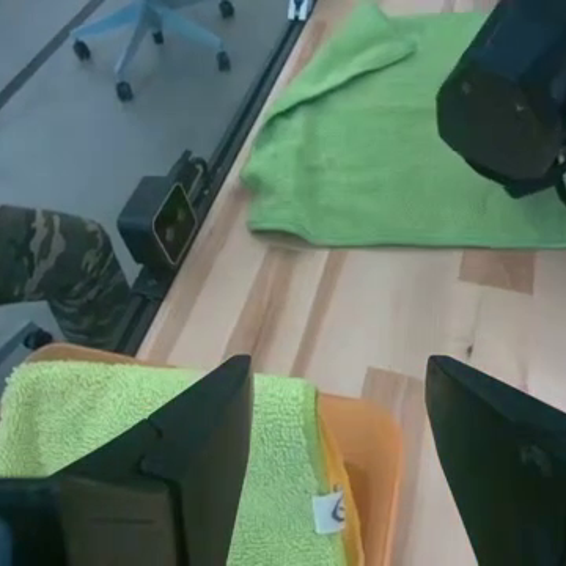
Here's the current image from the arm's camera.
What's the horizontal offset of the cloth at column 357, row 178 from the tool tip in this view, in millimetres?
40 millimetres right

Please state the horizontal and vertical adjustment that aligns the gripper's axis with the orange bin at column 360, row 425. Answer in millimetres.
21 millimetres right / 85 millimetres down

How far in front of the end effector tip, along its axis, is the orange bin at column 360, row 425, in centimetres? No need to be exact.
about 10 centimetres

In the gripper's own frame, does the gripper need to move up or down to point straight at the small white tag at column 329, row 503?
down

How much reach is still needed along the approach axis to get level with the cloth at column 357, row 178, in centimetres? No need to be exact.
about 30 centimetres

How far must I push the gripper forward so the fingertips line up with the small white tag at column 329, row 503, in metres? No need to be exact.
about 0.07 metres

